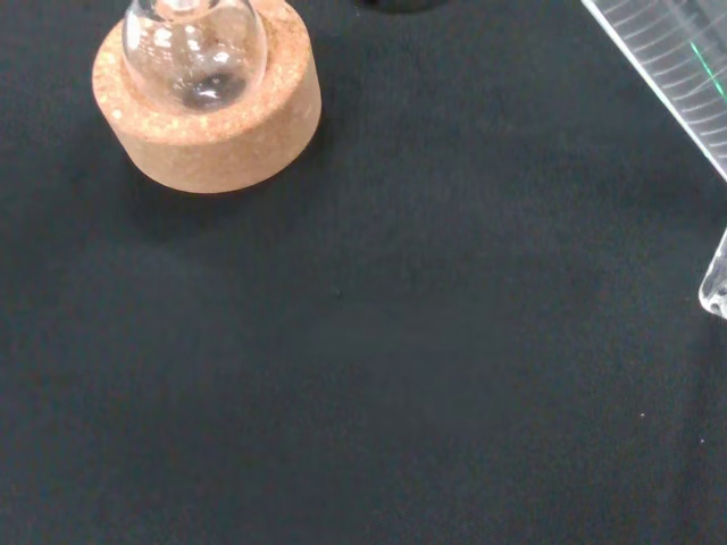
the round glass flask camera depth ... 23.0 centimetres
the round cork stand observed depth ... 23.9 centimetres
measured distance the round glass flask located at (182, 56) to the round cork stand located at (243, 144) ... 3.4 centimetres
